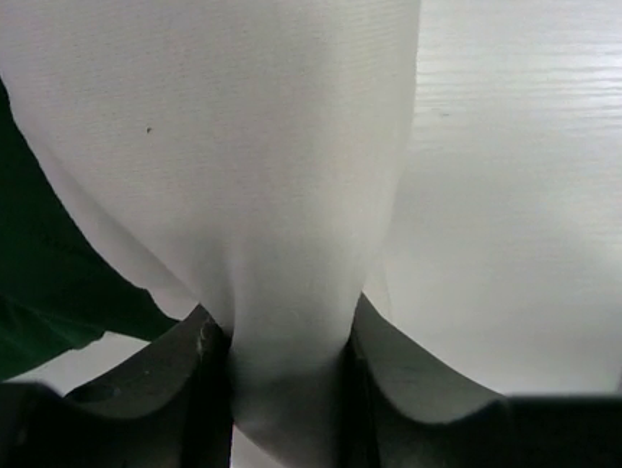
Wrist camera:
Prompt: Estimate, in the real 3D scene, the distance from the point at [599, 26] to the point at [449, 291].
Response: 11.7 centimetres.

Prompt: What's the camera depth reading for the point at [449, 291]?
Response: 24.5 centimetres.

Prompt: Would you say the point at [235, 249] is behind the point at [606, 146], depth-wise, from the camera's view? Return a boolean.
Response: False

Prompt: Please give distance of the point at [381, 422] from the point at [235, 249].
Response: 4.7 centimetres.

Prompt: Given the point at [599, 26] and the point at [381, 422], return the one closer to the camera.
Response: The point at [381, 422].

Prompt: What's the depth of the point at [606, 110] in this frame?
Response: 22.3 centimetres.

Prompt: Measure the straight-line distance from the point at [606, 146] to the point at [606, 110].
Response: 1.6 centimetres.

